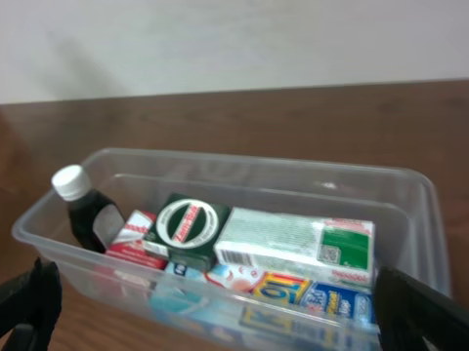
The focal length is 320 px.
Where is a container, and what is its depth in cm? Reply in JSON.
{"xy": [382, 195], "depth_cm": 24.9}
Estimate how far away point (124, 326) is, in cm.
28.4
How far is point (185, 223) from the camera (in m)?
0.291
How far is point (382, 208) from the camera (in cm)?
25.3
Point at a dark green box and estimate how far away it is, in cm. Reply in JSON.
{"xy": [181, 238], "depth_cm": 27.9}
